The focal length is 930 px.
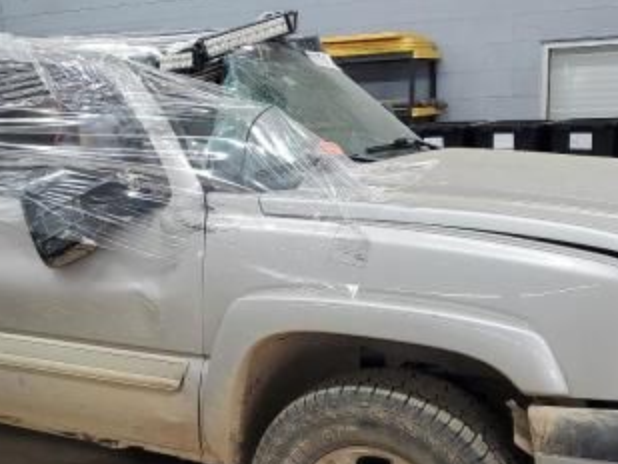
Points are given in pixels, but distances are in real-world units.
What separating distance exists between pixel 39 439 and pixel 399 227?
2.67 m

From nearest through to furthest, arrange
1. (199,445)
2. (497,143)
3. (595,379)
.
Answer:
(595,379)
(199,445)
(497,143)

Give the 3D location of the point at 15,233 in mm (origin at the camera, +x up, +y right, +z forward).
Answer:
(0, -982, 3052)

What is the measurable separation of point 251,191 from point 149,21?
27.3 feet

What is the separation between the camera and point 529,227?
247 cm

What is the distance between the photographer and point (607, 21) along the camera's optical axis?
868cm

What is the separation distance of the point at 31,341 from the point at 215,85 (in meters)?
1.08

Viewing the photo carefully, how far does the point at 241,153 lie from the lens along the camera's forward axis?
115 inches

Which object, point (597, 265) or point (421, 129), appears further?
point (421, 129)

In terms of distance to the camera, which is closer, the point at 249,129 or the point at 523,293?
the point at 523,293

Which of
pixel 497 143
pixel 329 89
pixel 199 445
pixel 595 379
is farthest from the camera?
pixel 497 143

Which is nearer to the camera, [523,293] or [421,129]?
[523,293]

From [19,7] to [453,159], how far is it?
367 inches

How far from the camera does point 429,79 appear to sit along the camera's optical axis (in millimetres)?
9393

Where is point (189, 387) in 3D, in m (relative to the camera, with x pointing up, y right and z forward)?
(-0.48, -0.37, 2.86)

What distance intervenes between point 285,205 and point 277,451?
0.73 m

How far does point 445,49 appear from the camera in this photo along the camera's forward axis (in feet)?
30.5

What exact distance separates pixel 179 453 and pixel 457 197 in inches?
47.2

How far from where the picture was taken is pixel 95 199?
291cm

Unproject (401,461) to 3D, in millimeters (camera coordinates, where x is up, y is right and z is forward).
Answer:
(-644, 257, 2632)

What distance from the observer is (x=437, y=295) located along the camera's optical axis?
8.17 feet

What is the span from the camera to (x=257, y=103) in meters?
3.16

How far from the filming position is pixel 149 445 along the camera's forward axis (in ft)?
9.97
